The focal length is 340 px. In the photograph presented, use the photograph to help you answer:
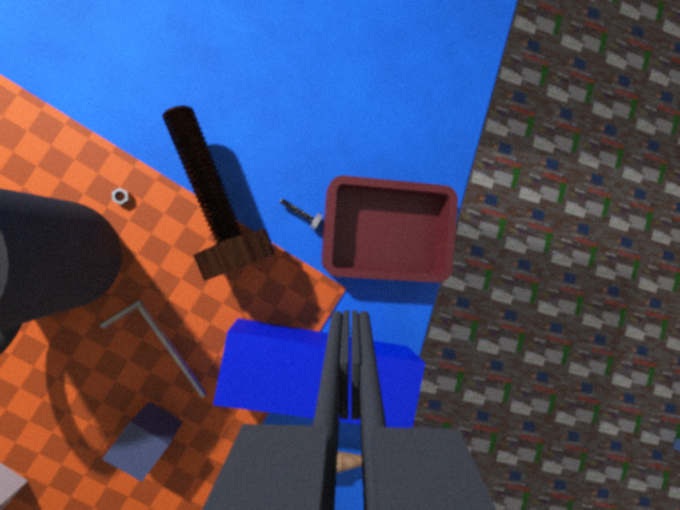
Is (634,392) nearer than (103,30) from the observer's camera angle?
No

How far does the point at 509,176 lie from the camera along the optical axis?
1.143m

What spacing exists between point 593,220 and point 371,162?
4.158 feet

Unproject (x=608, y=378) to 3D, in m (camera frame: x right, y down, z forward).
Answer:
(0.955, 0.441, 1.216)

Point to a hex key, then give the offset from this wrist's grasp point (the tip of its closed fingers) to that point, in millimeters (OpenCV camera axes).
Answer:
[160, 336], offset (-127, 27, 105)

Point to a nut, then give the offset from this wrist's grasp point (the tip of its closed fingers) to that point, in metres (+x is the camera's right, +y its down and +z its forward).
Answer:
(118, 192), offset (-0.154, -0.071, 0.100)

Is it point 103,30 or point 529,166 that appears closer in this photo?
point 103,30

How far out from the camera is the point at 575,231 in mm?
1180

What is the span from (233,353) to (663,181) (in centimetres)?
161.3

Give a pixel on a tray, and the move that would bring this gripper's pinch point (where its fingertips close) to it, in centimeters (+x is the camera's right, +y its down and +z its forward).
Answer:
(389, 230), offset (3.3, -4.8, 12.5)

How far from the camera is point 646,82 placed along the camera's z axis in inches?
47.04

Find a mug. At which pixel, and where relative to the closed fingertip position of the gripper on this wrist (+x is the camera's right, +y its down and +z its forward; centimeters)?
(51,258), offset (-14.5, -2.7, 3.7)

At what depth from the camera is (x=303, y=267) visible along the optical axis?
25.0 centimetres

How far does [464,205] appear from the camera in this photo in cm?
112.7

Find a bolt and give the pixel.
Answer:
(302, 213)

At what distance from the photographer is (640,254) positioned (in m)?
1.215

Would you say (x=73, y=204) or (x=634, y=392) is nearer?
(x=73, y=204)

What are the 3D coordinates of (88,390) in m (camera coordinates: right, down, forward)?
(-0.173, 0.093, 0.235)

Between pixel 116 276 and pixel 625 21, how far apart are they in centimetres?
168.7

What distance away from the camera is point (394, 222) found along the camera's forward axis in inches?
10.08

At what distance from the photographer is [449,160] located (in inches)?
10.35

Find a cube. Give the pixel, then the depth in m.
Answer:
(143, 441), 0.214 m

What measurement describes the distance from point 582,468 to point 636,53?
146.7 centimetres
